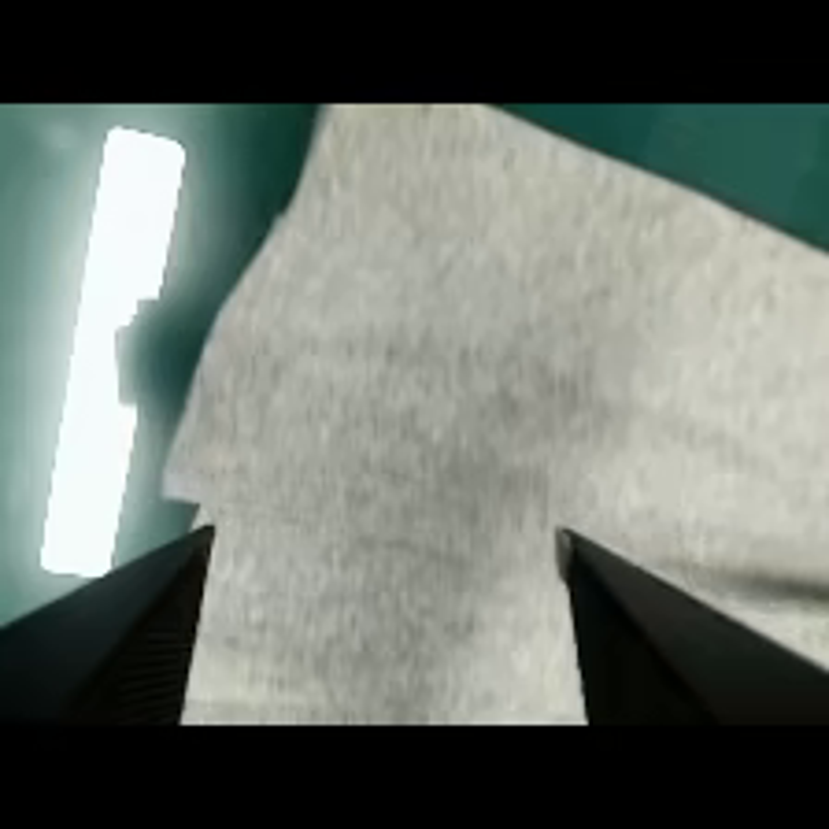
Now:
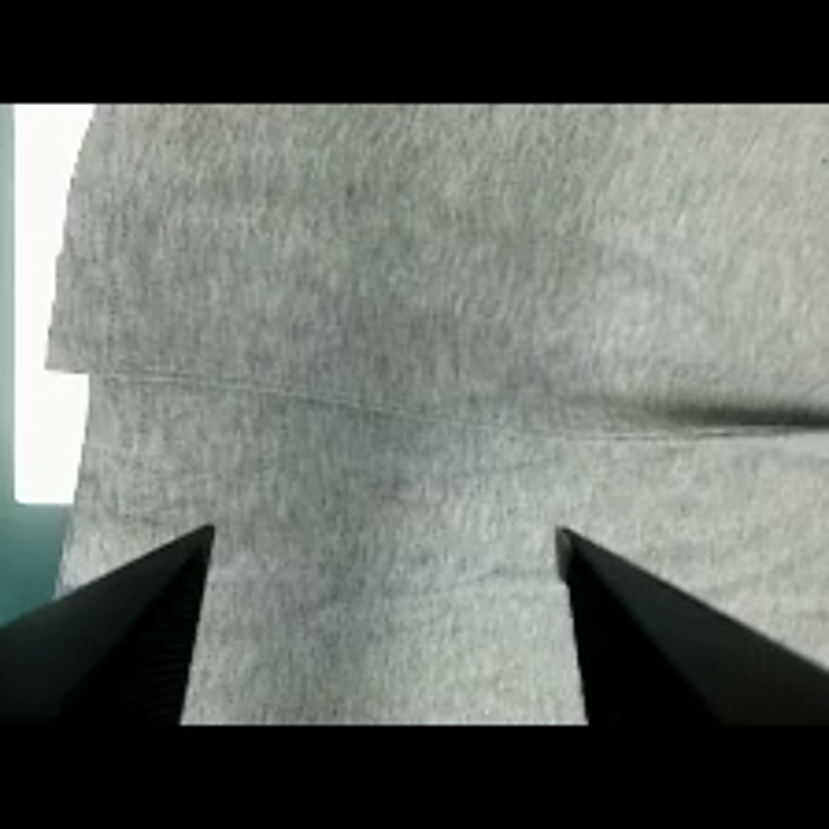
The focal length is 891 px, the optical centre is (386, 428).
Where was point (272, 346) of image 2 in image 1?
[370, 487]
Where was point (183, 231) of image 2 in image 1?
[304, 377]
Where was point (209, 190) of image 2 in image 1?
[335, 344]
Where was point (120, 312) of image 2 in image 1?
[236, 447]
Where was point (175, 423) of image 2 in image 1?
[269, 551]
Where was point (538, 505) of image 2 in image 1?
hidden
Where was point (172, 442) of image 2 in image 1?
[262, 568]
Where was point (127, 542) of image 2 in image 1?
[207, 664]
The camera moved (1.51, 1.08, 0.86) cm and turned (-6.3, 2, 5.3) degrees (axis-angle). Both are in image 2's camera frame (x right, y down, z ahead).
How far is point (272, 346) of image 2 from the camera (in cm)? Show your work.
In image 1: (370, 487)
Lens distortion: small
With the camera's turn undone = (370, 487) rotated by (6.3, -2, -5.3) degrees = (340, 392)
Disparity in x = 340 - 272 = 68 px
Pixels from centre = 340 - 386 = -46 px
Depth = (focal length · move right - pixels from centre · move ahead) / disparity = (891 · 1.51 - (-46) · 0.86) / 68 = (1345.41 - (-39.56)) / 68 = 1384.97 / 68 = 20.4 cm
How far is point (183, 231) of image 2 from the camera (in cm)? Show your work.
In image 1: (304, 377)
Lens distortion: small
With the camera's turn undone = (304, 377) rotated by (6.3, -2, -5.3) degrees = (262, 287)
Disparity in x = 262 - 183 = 79 px
Pixels from centre = 262 - 386 = -124 px
Depth = (focal length · move right - pixels from centre · move ahead) / disparity = (891 · 1.51 - (-124) · 0.86) / 79 = (1345.41 - (-106.64)) / 79 = 1452.05 / 79 = 18.4 cm
